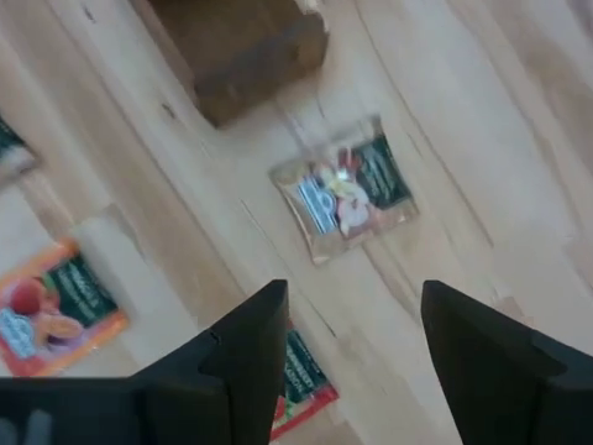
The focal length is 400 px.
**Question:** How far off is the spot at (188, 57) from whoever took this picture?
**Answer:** 20.4 cm.

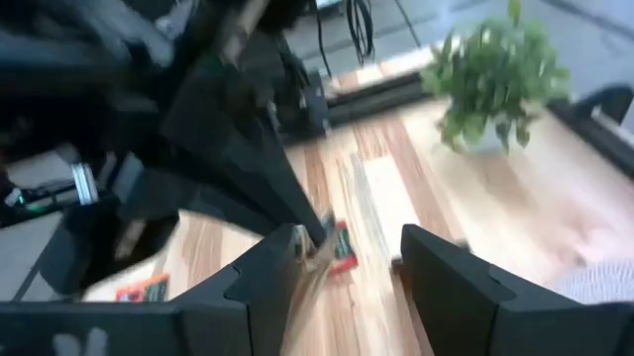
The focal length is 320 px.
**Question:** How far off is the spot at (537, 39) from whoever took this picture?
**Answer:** 32.6 cm.

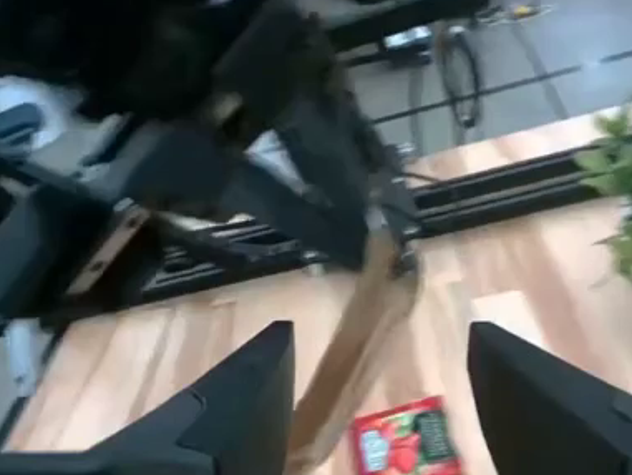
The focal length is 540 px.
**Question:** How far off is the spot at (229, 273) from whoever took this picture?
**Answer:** 60.6 cm.

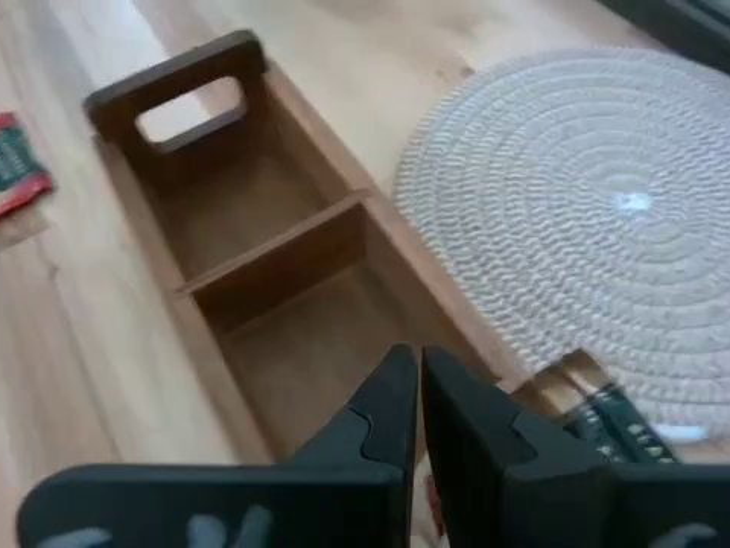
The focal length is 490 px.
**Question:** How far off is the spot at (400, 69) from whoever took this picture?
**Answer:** 26.8 cm.

